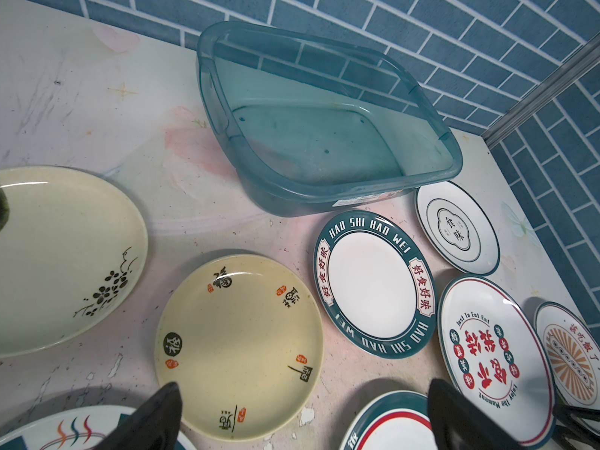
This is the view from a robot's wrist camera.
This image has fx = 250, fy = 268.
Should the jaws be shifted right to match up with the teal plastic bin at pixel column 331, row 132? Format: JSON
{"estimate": true}
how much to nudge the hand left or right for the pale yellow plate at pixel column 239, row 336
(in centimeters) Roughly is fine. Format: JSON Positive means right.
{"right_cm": -6}
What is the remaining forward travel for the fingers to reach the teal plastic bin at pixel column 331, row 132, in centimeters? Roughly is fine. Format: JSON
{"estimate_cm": 40}
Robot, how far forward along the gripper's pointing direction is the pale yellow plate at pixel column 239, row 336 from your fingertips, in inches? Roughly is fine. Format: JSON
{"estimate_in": 5}
